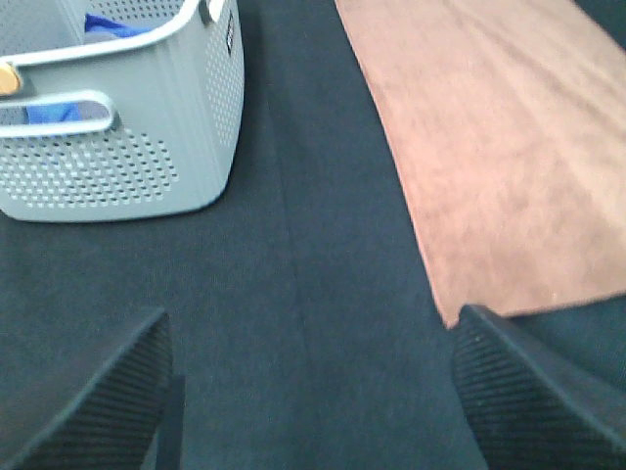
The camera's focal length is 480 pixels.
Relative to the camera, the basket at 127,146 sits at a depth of 38.5 cm.
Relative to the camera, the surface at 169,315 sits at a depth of 39.8 cm.
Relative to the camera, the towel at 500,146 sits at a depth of 50.9 cm.
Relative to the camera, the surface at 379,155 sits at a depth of 50.9 cm.
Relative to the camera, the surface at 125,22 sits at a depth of 65.3 cm.
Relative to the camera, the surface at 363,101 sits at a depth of 56.8 cm.
